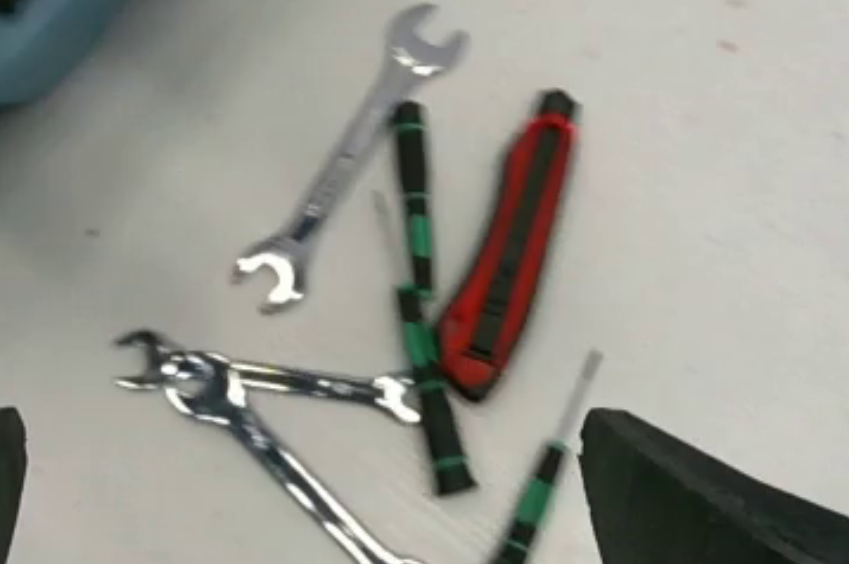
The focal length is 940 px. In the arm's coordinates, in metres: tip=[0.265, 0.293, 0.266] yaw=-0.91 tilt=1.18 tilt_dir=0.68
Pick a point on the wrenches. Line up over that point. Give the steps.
Wrenches: at (347, 155)
Spot straight below the gripper: (326, 550)
Offset right in the image ≈ 0.013 m
Offset up in the image ≈ 0.188 m
Image right, in the arm's axes = (cos(yaw), sin(yaw)) = (cos(-0.91), sin(-0.91)) = (0.614, -0.790)
Image up, in the arm's axes = (-sin(yaw), cos(yaw)) = (0.790, 0.614)
Move = offset right × image right + offset up × image up = 0.013 × (0.614, -0.790) + 0.188 × (0.790, 0.614) = (0.157, 0.105) m
New position = tip + move = (0.265, 0.293) + (0.157, 0.105) = (0.422, 0.398) m
Length of the move = √(0.157² + 0.105²) = 0.189 m
Lined up to begin with (within 0.02 m)? 0.189 ≥ 0.02, so no
